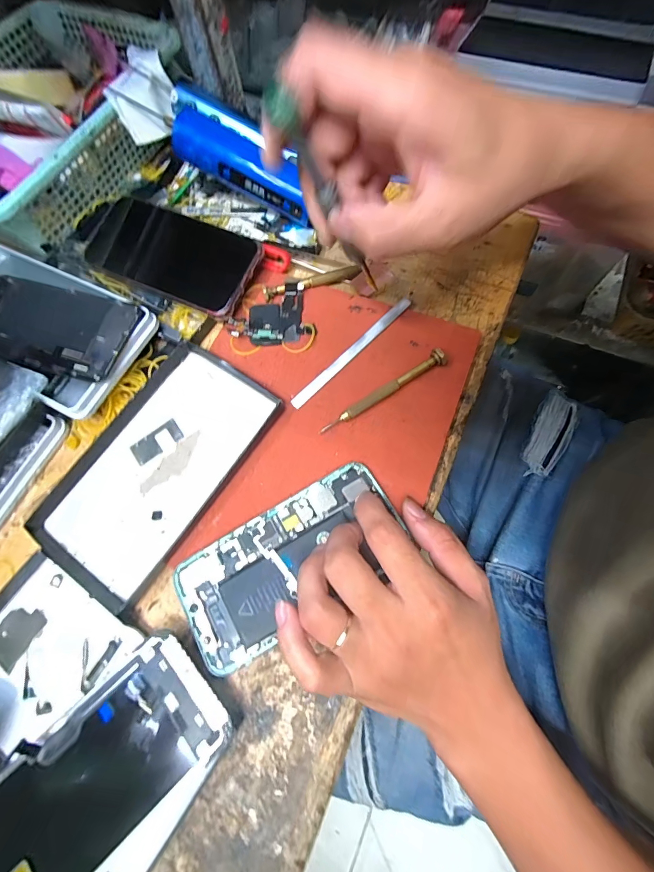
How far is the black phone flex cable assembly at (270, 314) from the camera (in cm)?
31.5
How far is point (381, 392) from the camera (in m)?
0.280
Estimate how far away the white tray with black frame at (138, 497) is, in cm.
27.6
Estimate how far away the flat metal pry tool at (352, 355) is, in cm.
30.3
